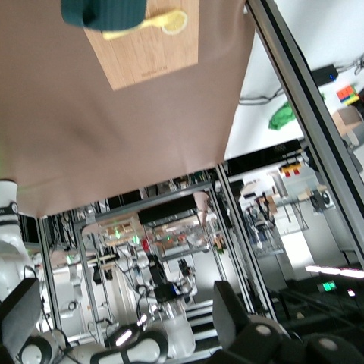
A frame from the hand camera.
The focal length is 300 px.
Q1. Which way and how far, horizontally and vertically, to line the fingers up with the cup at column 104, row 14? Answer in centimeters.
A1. 2.5 centimeters left, 19.8 centimeters up.

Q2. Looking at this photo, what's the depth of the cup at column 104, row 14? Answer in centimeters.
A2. About 24.6 centimeters.

